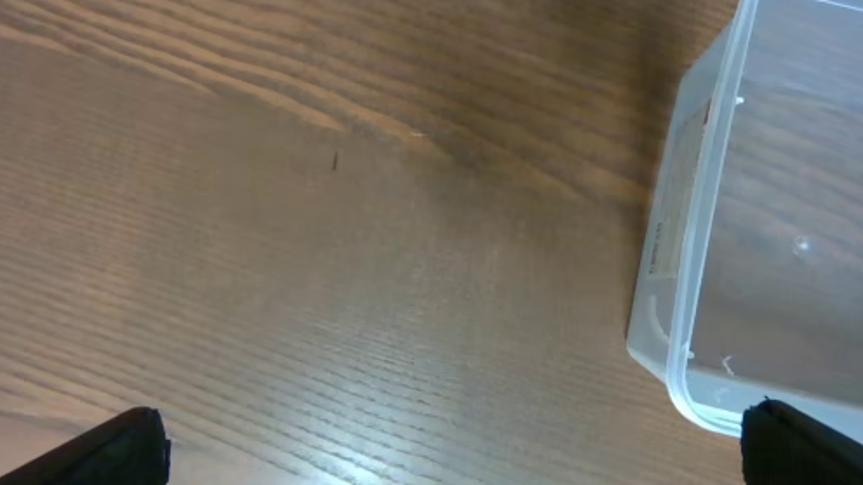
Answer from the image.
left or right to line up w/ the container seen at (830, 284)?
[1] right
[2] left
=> [1]
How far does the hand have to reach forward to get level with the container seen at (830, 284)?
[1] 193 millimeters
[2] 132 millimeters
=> [1]
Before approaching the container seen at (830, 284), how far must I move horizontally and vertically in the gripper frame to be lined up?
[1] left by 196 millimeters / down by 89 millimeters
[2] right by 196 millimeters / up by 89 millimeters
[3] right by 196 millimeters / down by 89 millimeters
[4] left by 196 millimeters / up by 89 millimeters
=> [3]
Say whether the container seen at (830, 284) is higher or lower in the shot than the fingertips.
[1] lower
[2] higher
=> [2]
